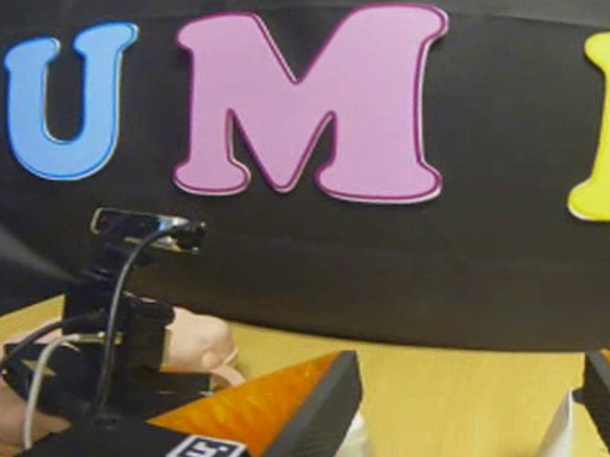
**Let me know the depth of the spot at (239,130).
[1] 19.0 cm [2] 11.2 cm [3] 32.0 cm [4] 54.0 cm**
4

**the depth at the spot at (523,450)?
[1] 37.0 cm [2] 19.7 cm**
1

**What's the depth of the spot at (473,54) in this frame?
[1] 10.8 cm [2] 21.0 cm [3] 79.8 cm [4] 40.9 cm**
4

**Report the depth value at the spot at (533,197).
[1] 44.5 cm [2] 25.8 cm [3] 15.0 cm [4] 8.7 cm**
1

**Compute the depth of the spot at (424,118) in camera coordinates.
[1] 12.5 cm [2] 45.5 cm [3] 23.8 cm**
2

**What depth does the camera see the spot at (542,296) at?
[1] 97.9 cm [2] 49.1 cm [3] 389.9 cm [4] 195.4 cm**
2

